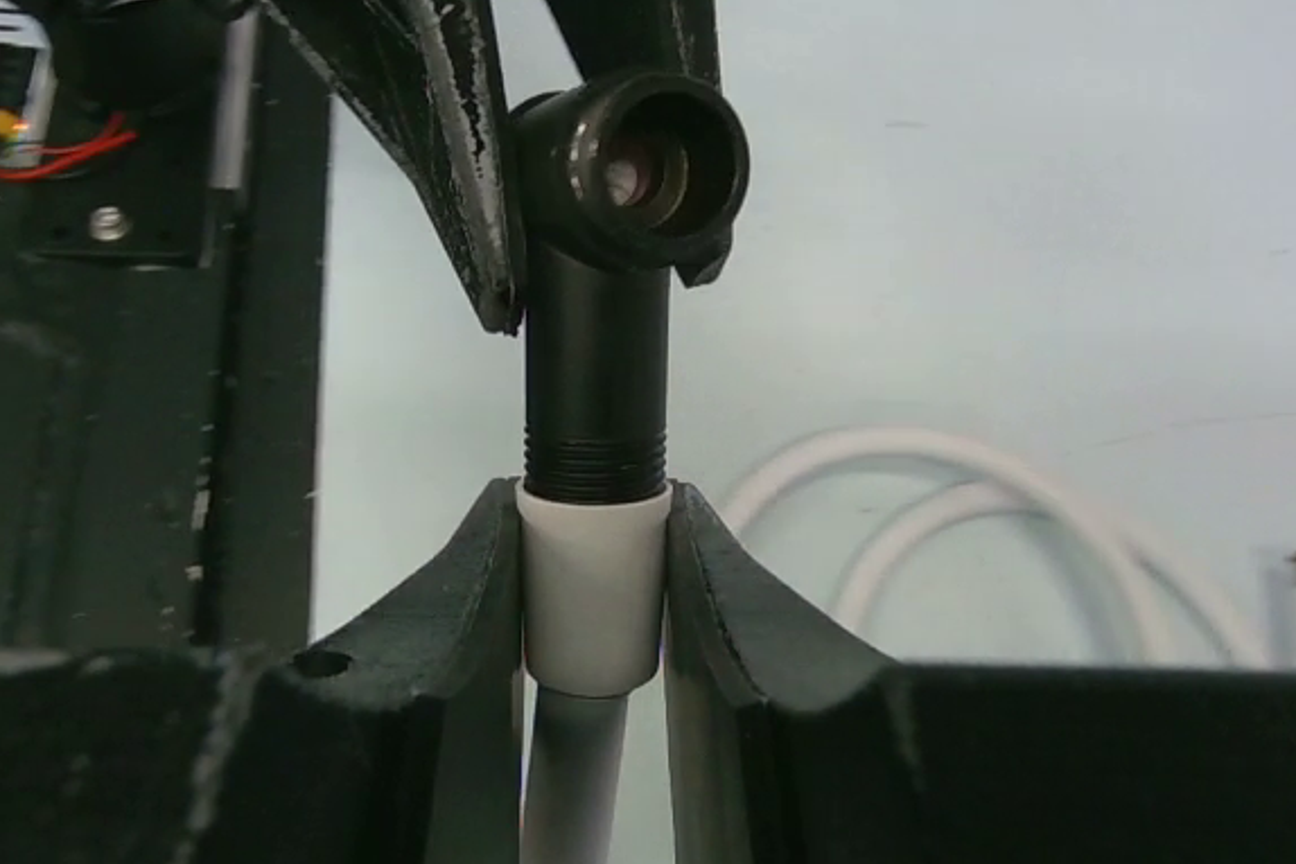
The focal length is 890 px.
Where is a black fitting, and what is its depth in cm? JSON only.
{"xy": [633, 159], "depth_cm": 11.4}
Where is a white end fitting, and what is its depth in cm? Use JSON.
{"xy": [592, 562], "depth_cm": 12.4}
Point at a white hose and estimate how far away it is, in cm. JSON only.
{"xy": [1014, 486], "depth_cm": 39.8}
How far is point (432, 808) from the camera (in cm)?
6.1
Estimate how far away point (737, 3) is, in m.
0.516
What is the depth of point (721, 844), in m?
0.073
